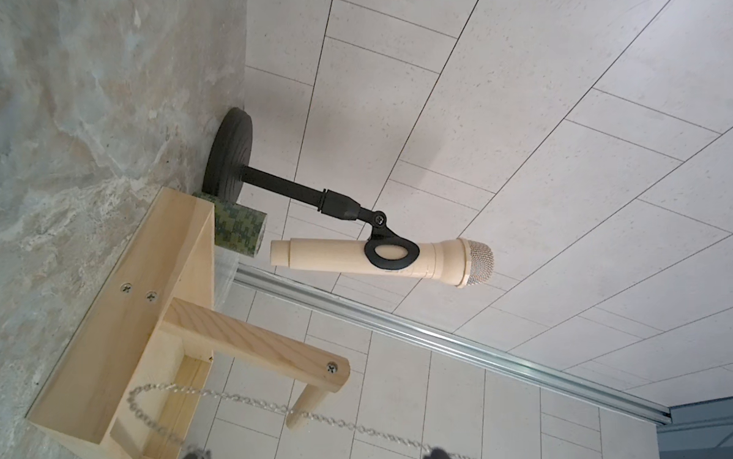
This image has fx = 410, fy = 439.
Tell me which of the microphone seen at (327, 255) and the jewelry display stand seen at (127, 341) sits nearer to the lens.
jewelry display stand
Can you tell how far the point at (334, 265) is from the camera, in centimetres? Roughly is fine. Just the number.
41
Please report the distance between the lens and the point at (410, 303). [centimetres] Roughly is fine. Just the number.
80
Checking: how far is the point at (653, 60) from my camera right now, in centimetres? Roughly is fine. Just the number.
39
Distance of the point at (199, 230) from the lens, in centimetres? Roughly is fine. Just the number.
25
Could you estimate how far the point at (48, 394) is from the camera, in centimetres? Roughly is fine. Just the number.
18
